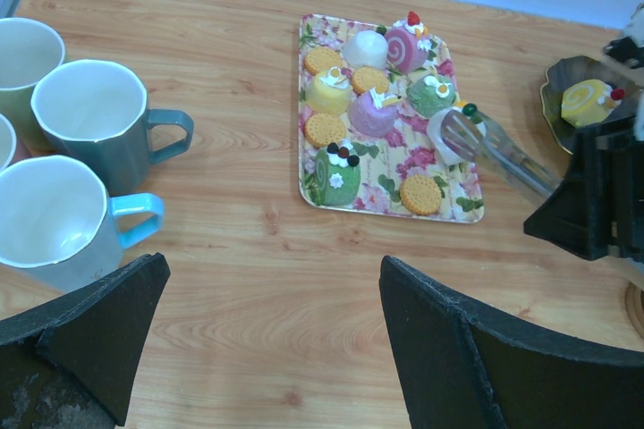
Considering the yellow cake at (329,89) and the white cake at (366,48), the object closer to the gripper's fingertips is the yellow cake.
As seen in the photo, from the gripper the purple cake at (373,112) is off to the right.
